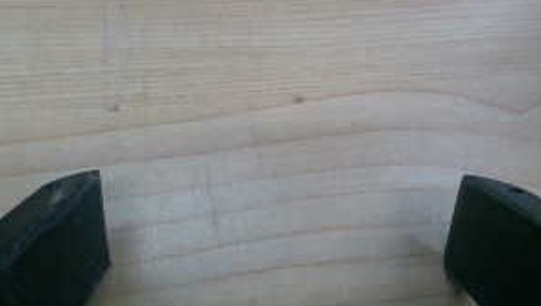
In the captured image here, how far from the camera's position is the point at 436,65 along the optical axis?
0.439 ft

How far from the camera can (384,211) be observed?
0.11m

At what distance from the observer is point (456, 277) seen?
9.6 centimetres

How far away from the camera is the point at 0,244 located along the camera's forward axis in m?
0.06

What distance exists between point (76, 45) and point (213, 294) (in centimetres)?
9.0

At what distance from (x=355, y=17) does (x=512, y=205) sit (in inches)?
3.45

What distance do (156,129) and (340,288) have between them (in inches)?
2.59

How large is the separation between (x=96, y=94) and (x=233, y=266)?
66 millimetres

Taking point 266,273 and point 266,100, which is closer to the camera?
point 266,273

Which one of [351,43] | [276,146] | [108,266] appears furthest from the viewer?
[351,43]

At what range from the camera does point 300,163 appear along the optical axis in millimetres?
112

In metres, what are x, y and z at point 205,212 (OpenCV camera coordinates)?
(-0.017, 0.016, 0.103)

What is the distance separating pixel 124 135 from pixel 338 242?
66 millimetres

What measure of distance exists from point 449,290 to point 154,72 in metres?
0.10

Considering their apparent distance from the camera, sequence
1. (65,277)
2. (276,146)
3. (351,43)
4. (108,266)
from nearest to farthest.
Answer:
(65,277)
(108,266)
(276,146)
(351,43)

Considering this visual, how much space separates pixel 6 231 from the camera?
0.198 feet

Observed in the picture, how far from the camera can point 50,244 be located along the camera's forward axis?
64mm

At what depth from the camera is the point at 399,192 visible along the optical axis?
11.0 cm

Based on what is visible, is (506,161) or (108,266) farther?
(506,161)

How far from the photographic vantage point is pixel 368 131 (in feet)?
0.39

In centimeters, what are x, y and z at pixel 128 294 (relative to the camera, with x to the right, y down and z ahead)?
(-3.4, 3.4, 9.1)

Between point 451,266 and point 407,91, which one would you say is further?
point 407,91

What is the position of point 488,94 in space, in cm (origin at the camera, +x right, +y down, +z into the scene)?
(6.6, -1.8, 12.9)
